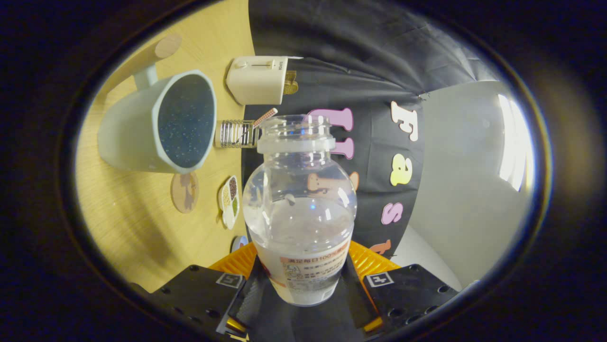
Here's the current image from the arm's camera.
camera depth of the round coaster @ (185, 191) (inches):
7.7
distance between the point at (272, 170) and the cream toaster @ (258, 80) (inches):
14.2
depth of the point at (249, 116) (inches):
27.9
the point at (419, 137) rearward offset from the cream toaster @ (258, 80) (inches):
30.2
